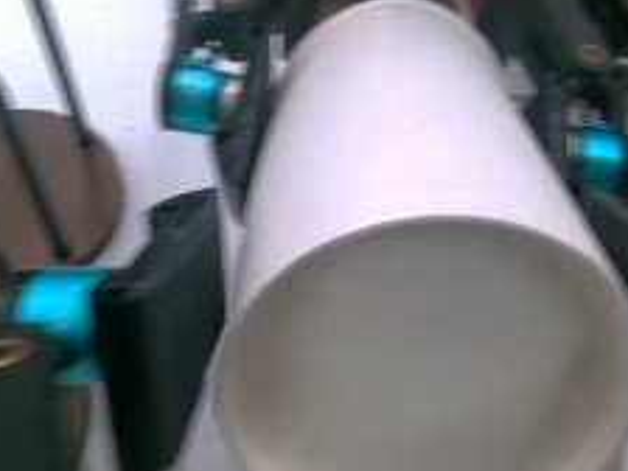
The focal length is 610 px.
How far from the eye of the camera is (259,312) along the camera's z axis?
7.6cm

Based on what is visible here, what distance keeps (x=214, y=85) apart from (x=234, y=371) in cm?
7.7

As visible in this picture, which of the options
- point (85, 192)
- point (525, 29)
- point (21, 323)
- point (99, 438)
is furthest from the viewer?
point (85, 192)

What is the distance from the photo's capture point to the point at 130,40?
1.229 feet

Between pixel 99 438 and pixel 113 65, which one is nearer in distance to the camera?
pixel 99 438

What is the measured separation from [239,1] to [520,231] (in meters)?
0.099

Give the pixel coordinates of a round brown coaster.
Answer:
[54, 183]

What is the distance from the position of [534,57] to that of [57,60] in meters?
0.204

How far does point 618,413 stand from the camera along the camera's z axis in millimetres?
77

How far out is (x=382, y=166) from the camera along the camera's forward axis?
7.5cm

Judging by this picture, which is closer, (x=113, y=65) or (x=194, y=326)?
(x=194, y=326)

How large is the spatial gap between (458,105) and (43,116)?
11.22 inches

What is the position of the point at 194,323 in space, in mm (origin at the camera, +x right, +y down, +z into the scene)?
(-17, 12, 87)

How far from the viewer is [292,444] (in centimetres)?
8.3

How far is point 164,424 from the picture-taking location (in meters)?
0.079

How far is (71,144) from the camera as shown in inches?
12.27

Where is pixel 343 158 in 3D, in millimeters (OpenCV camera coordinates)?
(4, -10, 79)

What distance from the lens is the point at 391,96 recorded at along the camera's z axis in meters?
0.089
